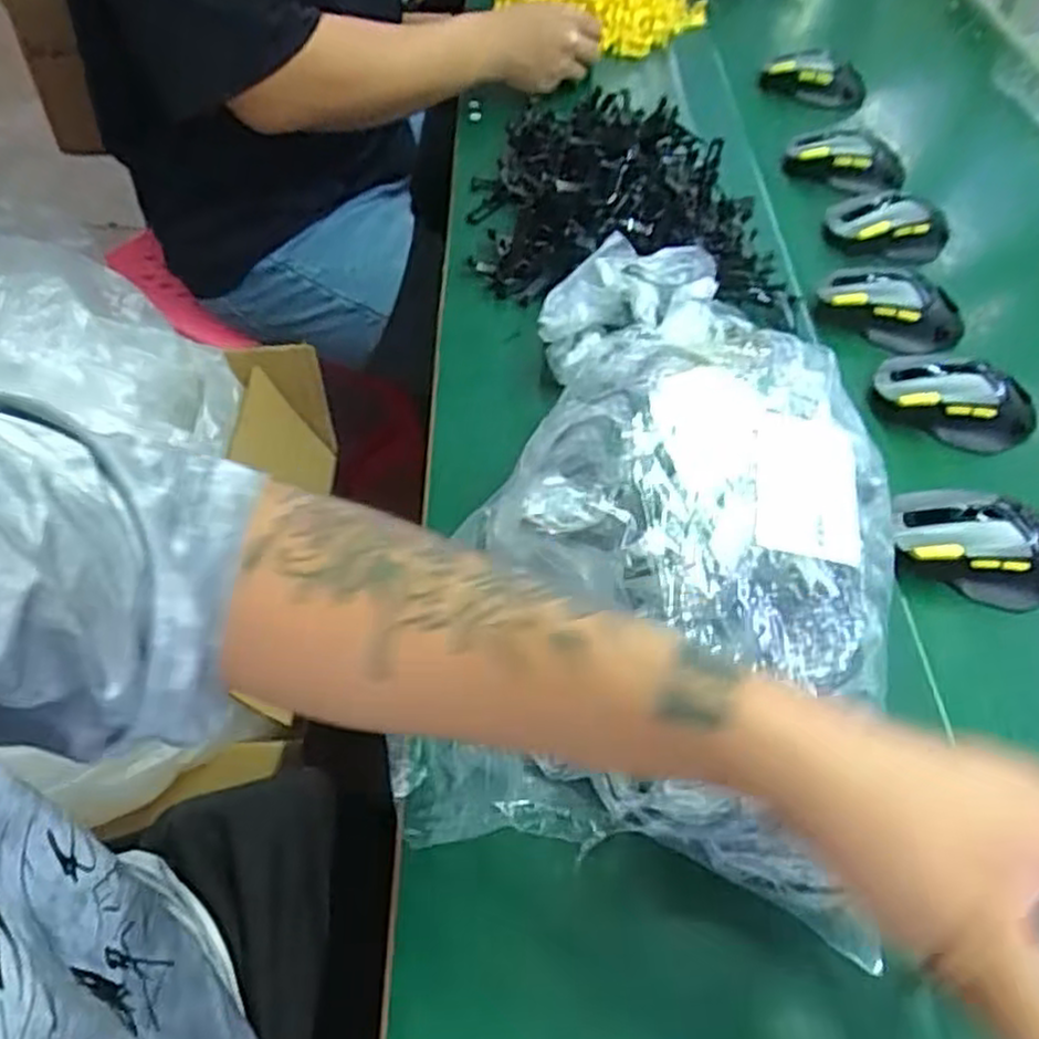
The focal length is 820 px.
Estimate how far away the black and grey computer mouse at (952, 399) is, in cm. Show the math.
Opposite edges: (877, 369), (1034, 431)
Real span ≈ 12.1 cm
Span in pixels = √((1034 − 877)² + (431 − 369)²) = 169 px
Depth = focal length × real span / span in pixels = 820 × 12.1 / 169 = 58.7 cm
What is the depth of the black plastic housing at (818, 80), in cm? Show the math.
Opposite edges: (763, 68), (864, 100)
Real span ≈ 10.9 cm
Span in pixels = √((864 − 763)² + (100 − 68)²) = 106 px
Depth = focal length × real span / span in pixels = 820 × 10.9 / 106 = 84.3 cm
